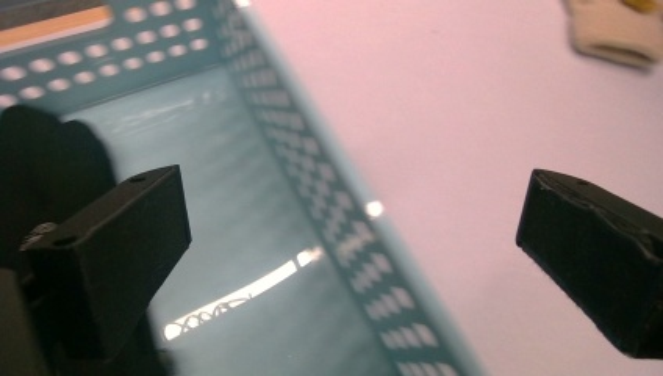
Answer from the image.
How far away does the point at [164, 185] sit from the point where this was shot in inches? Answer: 3.0
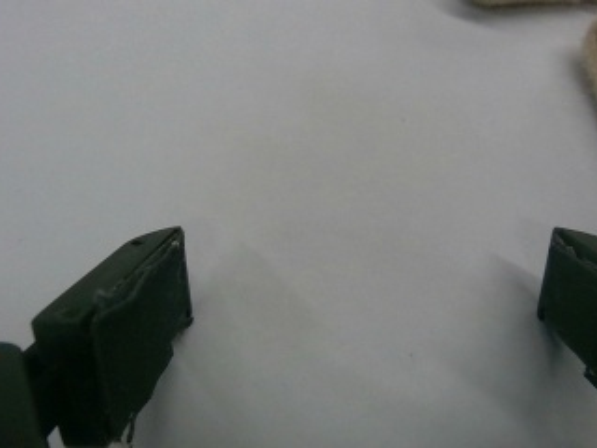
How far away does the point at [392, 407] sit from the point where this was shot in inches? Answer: 3.6
